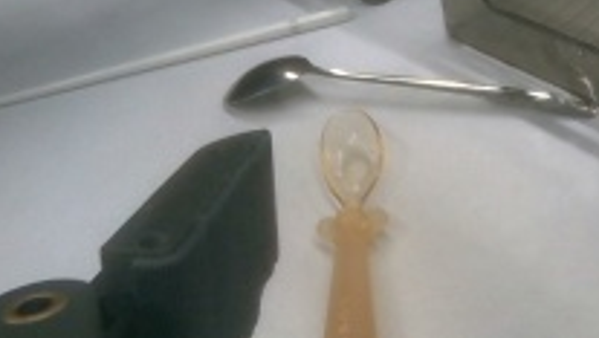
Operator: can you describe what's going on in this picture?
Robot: a couple of spoons are lying on a white surface, one shiny metal and one see-through orange plastic. a dark gripper finger pokes in from the lower left. there's also a thin white stick at the upper left and part of a greyish boxy object in the top right corner.
Operator: Can you measure the surface at (x=516, y=264) to the orange translucent baby spoon near (x=348, y=258)?
Robot: I get 60 millimeters.
Operator: In this picture, how far from the camera is the metal spoon near (x=386, y=82)?
Robot: Around 301 millimeters.
Operator: Please tell me the depth of the orange translucent baby spoon near (x=348, y=258) as seen from the camera.
Robot: That's 229 millimeters.
Operator: i need the depth for the surface at (x=487, y=215)
Robot: It's about 235 millimeters away.
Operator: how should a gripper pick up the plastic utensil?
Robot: grab it gently across the handle and keep off the thin bowl end.
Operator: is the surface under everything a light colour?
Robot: yep, it's white
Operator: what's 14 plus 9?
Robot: 14 plus 9 is 23.
